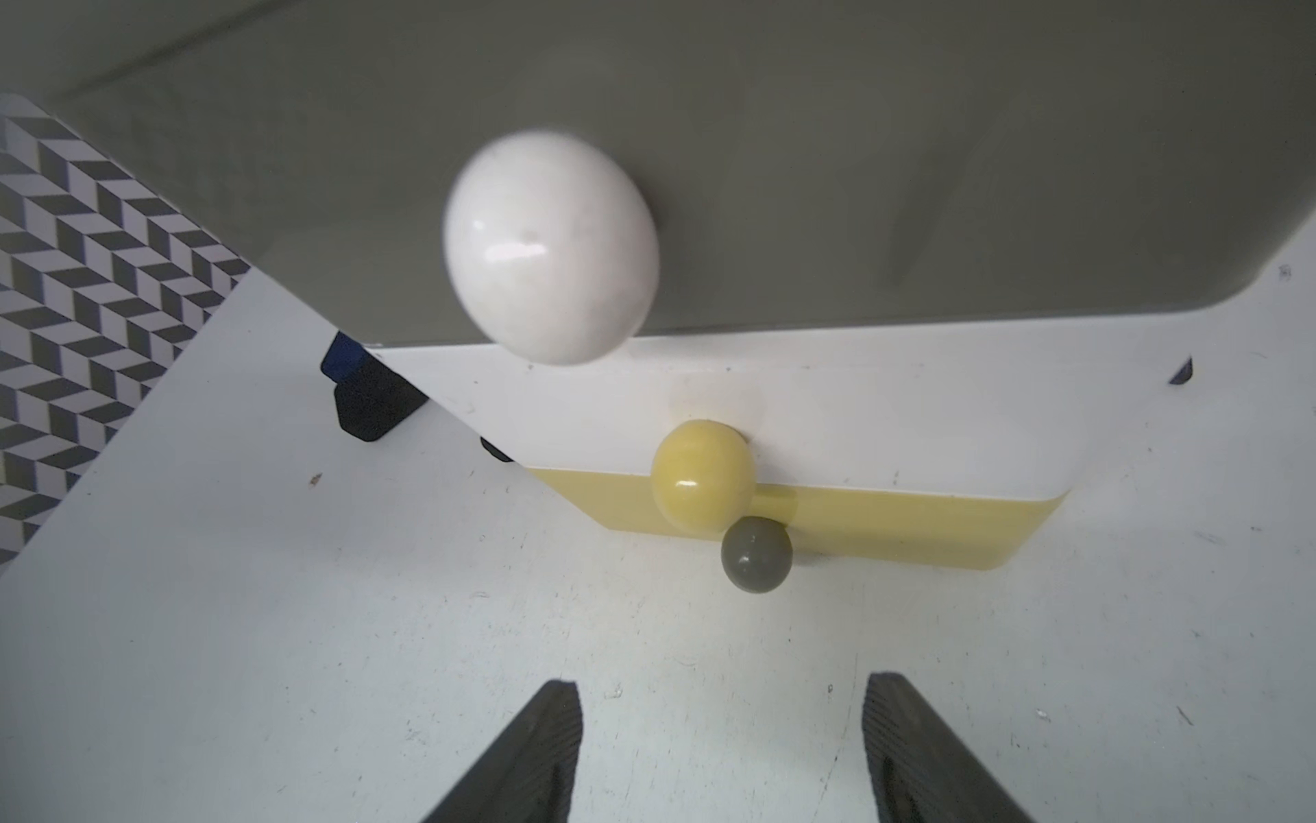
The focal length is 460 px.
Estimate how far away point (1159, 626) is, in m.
0.166
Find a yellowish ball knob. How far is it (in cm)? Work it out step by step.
Pixel: (701, 475)
Edges: (653, 465), (754, 491)
Size in pixels = √((754 - 653)² + (491 - 465)²) = 104 px
Physical size ≈ 2.8 cm
Distance from the camera = focal length × physical size / size in pixels = 460 × 2.8 / 104 = 12.4 cm
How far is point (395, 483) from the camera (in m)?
0.307
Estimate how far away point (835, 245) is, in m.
0.073
